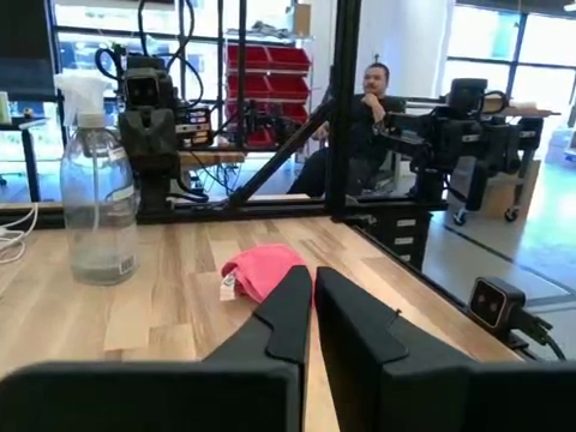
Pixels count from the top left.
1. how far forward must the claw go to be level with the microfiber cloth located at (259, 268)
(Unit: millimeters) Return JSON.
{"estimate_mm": 346}
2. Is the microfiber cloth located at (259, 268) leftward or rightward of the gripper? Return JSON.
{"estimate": "left"}
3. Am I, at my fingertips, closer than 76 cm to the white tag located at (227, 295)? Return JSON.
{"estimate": true}
